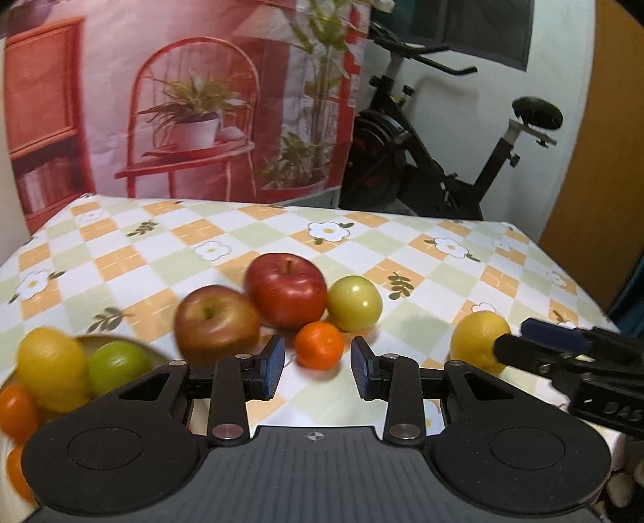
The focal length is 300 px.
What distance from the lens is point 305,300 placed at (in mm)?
221

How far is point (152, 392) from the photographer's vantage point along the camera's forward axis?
3.18 inches

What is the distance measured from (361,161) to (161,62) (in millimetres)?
993

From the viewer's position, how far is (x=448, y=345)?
0.25m

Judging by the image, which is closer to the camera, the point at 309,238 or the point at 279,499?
the point at 279,499

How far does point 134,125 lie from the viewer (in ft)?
1.95

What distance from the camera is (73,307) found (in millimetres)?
227

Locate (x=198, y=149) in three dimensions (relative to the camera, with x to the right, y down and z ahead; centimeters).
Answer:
(-33.9, -35.6, 77.6)

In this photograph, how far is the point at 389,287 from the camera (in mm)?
318

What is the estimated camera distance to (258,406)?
191mm

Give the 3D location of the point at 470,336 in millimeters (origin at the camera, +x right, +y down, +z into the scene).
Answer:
(118, 48, 204)

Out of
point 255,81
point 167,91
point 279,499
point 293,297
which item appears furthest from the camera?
point 255,81

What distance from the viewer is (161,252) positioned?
0.32 meters

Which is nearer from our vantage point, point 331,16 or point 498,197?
point 331,16

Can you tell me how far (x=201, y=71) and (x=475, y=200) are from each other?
3.456 feet

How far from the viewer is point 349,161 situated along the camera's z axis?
1376mm

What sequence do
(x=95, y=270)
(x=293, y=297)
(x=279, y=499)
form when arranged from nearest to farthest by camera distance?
(x=279, y=499) < (x=293, y=297) < (x=95, y=270)

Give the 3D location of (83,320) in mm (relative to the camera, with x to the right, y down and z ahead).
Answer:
(-218, 45, 218)

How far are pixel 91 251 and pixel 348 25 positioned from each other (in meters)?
1.16

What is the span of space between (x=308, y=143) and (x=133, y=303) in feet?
3.26

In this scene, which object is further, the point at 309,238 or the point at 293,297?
the point at 309,238

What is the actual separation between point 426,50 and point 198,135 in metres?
0.80

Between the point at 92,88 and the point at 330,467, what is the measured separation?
80.2 centimetres
